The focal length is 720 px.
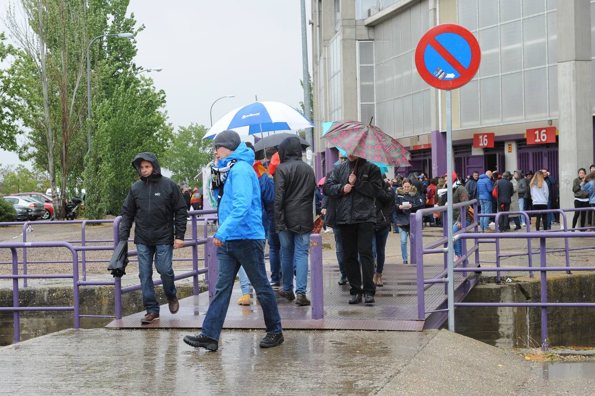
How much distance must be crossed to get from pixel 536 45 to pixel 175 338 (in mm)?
22919

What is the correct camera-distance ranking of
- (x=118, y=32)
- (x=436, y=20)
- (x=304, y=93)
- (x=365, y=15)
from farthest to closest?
(x=118, y=32)
(x=365, y=15)
(x=436, y=20)
(x=304, y=93)

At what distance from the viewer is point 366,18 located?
39312mm

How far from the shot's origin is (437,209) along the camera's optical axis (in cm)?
779

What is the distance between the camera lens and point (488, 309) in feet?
31.2

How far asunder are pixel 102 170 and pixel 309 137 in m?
13.0

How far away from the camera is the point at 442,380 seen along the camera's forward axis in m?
5.23

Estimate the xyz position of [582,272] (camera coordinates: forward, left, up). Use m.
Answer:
(10.77, -4.25, -1.11)

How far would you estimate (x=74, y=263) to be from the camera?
25.9 feet

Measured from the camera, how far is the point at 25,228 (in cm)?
1234

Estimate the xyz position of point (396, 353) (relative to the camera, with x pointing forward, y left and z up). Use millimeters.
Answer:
(5945, -814, -1285)

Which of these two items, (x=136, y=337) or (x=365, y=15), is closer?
(x=136, y=337)

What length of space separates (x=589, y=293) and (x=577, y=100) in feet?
47.3

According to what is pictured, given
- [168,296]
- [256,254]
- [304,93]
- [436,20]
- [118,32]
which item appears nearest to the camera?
[256,254]

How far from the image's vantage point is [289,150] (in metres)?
8.09

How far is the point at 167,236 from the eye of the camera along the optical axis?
7.66 metres

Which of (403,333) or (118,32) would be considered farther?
(118,32)

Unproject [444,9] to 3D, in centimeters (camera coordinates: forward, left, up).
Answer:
(3170, -646, 830)

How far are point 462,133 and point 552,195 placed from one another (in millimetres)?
7509

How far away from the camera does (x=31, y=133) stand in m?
32.6

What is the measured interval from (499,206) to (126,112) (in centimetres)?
1809

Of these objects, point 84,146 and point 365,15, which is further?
point 365,15

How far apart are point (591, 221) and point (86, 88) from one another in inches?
931
